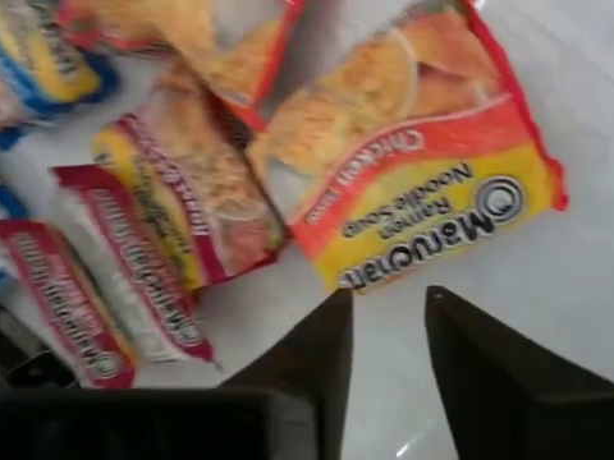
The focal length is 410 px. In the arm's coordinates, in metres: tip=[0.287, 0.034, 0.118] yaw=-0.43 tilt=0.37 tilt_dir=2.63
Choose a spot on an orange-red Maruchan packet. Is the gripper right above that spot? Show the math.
Orange-red Maruchan packet: pixel (406, 166)
Spot straight below the gripper: (442, 211)
Gap right in the image ≈ -0.018 m
Gap up in the image ≈ 0.019 m
Image right, in the arm's axes = (cos(yaw), sin(yaw)) = (cos(-0.43), sin(-0.43)) = (0.909, -0.417)
Image up, in the arm's axes = (-sin(yaw), cos(yaw)) = (0.417, 0.909)
Move = gap right × image right + gap up × image up = -0.018 × (0.909, -0.417) + 0.019 × (0.417, 0.909) = (-0.008, 0.025) m
Target = tip + move = (0.287, 0.034) + (-0.008, 0.025) = (0.279, 0.059) m
Distance to move = √((-0.008)² + 0.025²) = 0.026 m
Lined up (within 0.02 m)? 0.026 ≥ 0.02, so no
